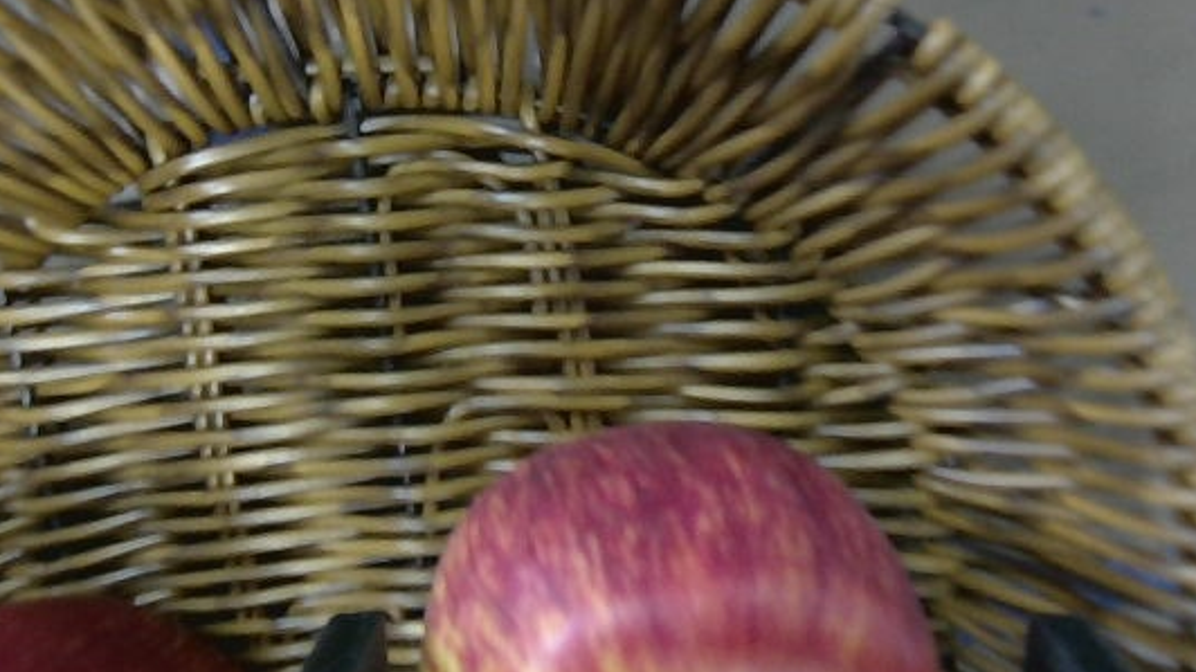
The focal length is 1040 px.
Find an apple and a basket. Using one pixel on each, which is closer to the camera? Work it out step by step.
Apple: pixel (677, 648), depth ~ 11.1 cm
Basket: pixel (333, 165), depth ~ 15.4 cm
Comparison: 11.1 < 15.4
Closer to the camera: apple
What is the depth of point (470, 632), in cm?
11.9
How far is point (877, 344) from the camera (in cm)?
16.1
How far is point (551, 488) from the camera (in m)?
0.123
